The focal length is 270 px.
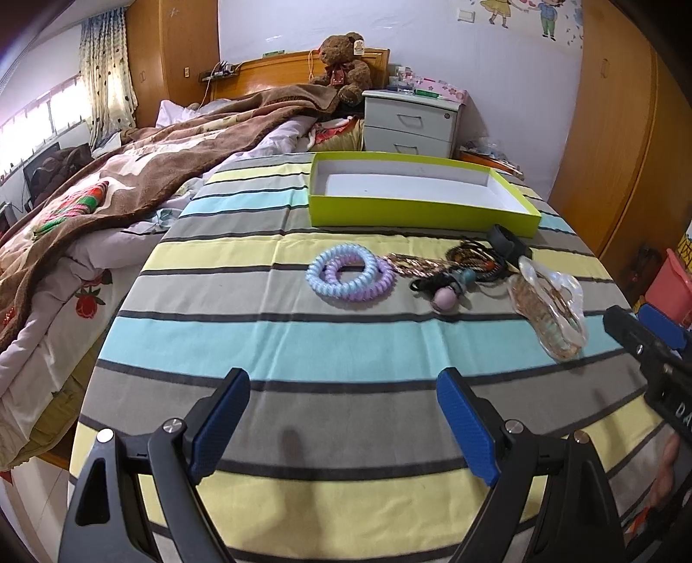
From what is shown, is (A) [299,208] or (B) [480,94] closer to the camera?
(A) [299,208]

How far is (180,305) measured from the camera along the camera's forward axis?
188 mm

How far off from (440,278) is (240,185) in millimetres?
305

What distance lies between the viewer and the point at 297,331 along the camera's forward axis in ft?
0.57

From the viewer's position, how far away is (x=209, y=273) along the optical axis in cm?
21.4

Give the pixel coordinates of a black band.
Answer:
[506, 242]

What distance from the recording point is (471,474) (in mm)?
109

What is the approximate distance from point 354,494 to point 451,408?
6.6cm

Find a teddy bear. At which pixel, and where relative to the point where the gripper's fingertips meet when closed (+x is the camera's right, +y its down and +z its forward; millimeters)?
(344,69), offset (8, -1121, 791)

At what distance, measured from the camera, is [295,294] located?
0.20 meters

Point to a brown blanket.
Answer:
[108, 190]

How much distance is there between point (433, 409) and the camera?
139 millimetres

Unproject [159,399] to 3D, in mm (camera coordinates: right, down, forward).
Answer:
(-119, 66, 134)

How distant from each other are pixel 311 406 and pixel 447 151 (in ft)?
3.63

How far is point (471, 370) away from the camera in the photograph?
0.509ft

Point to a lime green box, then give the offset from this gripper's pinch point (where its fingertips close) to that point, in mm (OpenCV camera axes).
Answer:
[415, 203], offset (70, -125, 106)

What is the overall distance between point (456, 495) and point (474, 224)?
10.00 inches

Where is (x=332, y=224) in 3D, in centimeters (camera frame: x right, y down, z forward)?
(-1.0, -7.3, 25.6)

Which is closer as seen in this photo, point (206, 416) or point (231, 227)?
point (206, 416)

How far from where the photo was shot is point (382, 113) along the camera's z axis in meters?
0.91

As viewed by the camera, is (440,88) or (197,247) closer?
(197,247)
